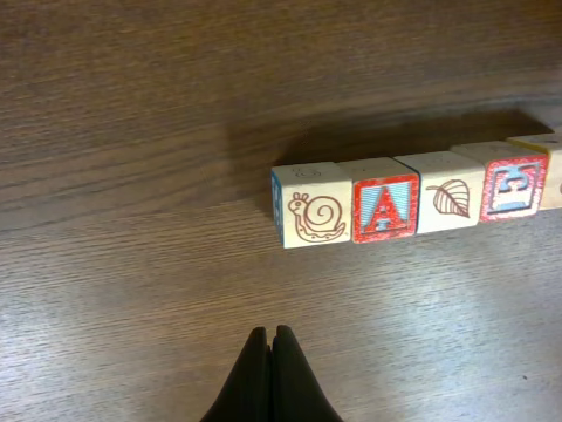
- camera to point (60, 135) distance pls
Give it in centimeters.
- around 16.4 cm
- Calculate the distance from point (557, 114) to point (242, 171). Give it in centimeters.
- around 16.6 cm
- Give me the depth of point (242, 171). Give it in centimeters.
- around 18.3 cm
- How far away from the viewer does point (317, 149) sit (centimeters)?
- around 18.5 cm
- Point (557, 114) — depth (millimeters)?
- around 198 mm
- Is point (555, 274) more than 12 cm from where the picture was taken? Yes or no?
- yes
